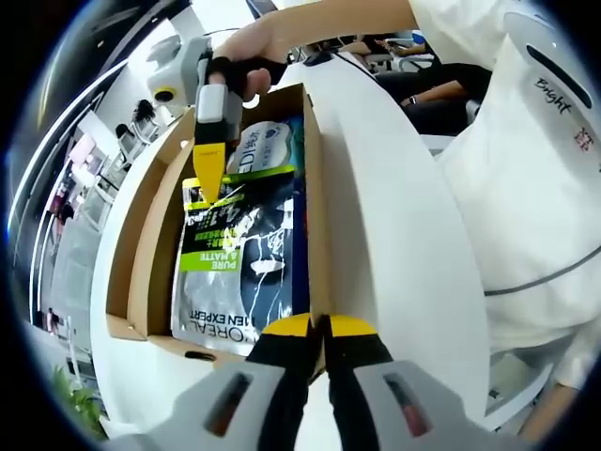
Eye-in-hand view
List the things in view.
Cardboard box, mask packets, white table, yellow-tipped grippers, people, chairs, green plant

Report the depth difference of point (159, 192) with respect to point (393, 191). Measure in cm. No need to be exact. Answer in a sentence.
Point (159, 192) is 5 cm farther back.

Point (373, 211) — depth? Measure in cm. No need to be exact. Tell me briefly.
About 20 cm.

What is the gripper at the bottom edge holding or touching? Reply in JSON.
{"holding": null, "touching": "cardboard box edge"}

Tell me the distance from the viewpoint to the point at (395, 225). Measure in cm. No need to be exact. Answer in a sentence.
I'd say 19 cm.

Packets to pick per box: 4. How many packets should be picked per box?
4 packets

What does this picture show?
A fisheye view of a cardboard box holding face mask packets on a white table, with a hand-held yellow-tipped gripper reaching in and a person in white standing beside it.

